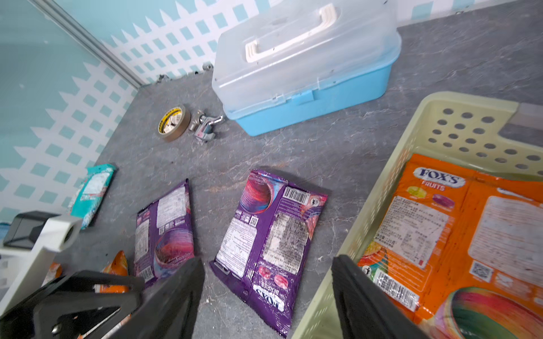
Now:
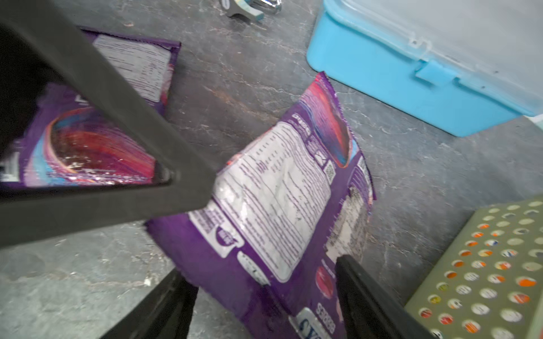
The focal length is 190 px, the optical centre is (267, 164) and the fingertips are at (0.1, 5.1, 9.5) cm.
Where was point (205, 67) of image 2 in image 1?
[202, 180]
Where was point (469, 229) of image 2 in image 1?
[397, 173]
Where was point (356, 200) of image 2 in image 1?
[281, 220]
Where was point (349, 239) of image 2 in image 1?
[278, 245]
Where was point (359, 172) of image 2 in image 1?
[284, 200]
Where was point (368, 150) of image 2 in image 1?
[303, 162]
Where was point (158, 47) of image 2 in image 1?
[179, 188]
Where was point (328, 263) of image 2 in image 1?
[265, 262]
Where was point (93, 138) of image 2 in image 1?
[168, 246]
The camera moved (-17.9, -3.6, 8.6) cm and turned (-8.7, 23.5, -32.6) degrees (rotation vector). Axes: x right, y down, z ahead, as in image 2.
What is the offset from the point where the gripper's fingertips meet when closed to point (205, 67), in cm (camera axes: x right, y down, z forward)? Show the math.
Match in image 1: (202, 180)
Lens distortion: small
Corrected for the turn = (202, 180) rotated by (8.7, -23.5, 32.6) degrees = (108, 78)
Shift in x = 108 − 205 = -97 px
Pixels from centre = 108 − 267 = -159 px
Depth = (focal length × move right − pixels from centre × move ahead) ÷ shift = (190 × (-17.9) − (-159) × 8.6) ÷ (-97) = (-3401 − (-1367.4)) ÷ (-97) = -2033.6 ÷ (-97) = 21.0 cm
Right of the camera ≈ -6.8 cm
Down from the camera ≈ -9.9 cm
From the fingertips = (right, down, depth) − fingertips = (-6.8, -9.9, 21.0) − (0.1, 5.1, 9.5) = (-6.9, -15.0, 11.5) cm
Is that point where the fingertips would close? no
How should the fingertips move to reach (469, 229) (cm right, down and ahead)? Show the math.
Match in image 1: (397, 173)
Lens distortion: small
Corrected for the turn = (397, 173) rotated by (8.7, -23.5, 32.6) degrees = (293, 184)
Shift in x = 293 − 469 = -176 px
Pixels from centre = 293 − 267 = 26 px
Depth = (focal length × move right − pixels from centre × move ahead) ÷ shift = (190 × (-17.9) − 26 × 8.6) ÷ (-176) = (-3401 − 223.6) ÷ (-176) = -3624.6 ÷ (-176) = 20.6 cm
Right of the camera ≈ 21.9 cm
Down from the camera ≈ 6.7 cm
From the fingertips = (right, down, depth) − fingertips = (21.9, 6.7, 20.6) − (0.1, 5.1, 9.5) = (21.8, 1.6, 11.1) cm
Is that point where the fingertips would close? no
